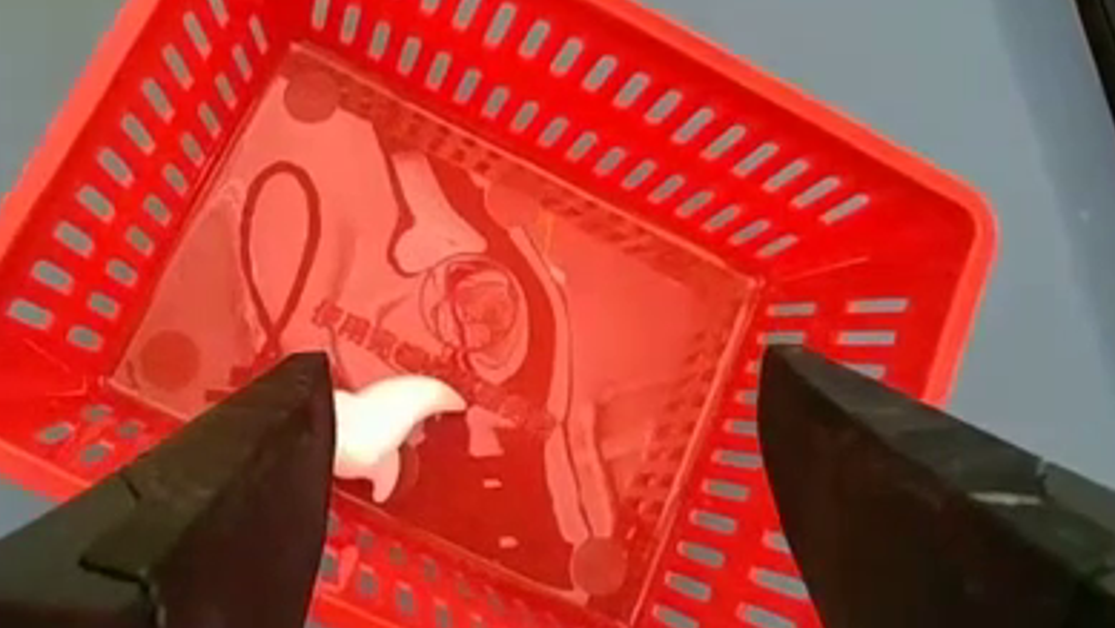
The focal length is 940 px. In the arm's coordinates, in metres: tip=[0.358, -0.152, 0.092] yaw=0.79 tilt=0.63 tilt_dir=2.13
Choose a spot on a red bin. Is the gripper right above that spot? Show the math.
Red bin: pixel (889, 190)
Where the gripper would land: (432, 445)
Offset right in the picture ~ 0.076 m
Offset up in the picture ~ 0.044 m
Picture right, in the arm's axes = (cos(yaw), sin(yaw)) = (cos(0.79), sin(0.79)) = (0.704, 0.710)
Picture up, in the arm's axes = (-sin(yaw), cos(yaw)) = (-0.710, 0.704)
Move = offset right * picture right + offset up * picture up = 0.076 * (0.704, 0.710) + 0.044 * (-0.710, 0.704) = (0.022, 0.085) m
Goal = tip + move = (0.358, -0.152) + (0.022, 0.085) = (0.380, -0.067) m
Distance to move = sqrt(0.022**2 + 0.085**2) = 0.088 m
Lined up (within 0.02 m)? 0.088 >= 0.02, so no
